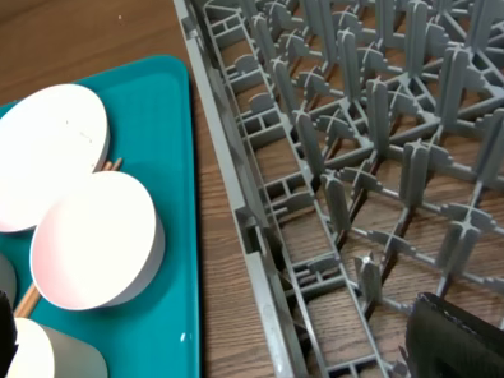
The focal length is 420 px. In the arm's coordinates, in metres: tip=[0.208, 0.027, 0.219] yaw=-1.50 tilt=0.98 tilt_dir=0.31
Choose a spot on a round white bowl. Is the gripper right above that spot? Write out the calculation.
Round white bowl: pixel (97, 248)
Going straight down, the gripper lands at: (302, 359)
Error right in the image ≈ -0.186 m
Error up in the image ≈ 0.099 m
Image right, in the arm's axes = (cos(yaw), sin(yaw)) = (cos(-1.50), sin(-1.50)) = (0.071, -0.997)
Image up, in the arm's axes = (-sin(yaw), cos(yaw)) = (0.997, 0.071)
Move = error right · image right + error up · image up = -0.186 · (0.071, -0.997) + 0.099 · (0.997, 0.071) = (0.085, 0.192) m
New position = tip + move = (0.208, 0.027) + (0.085, 0.192) = (0.293, 0.219) m
Distance to move = √(0.085² + 0.192²) = 0.210 m
Lined up (within 0.02 m)? 0.210 ≥ 0.02, so no
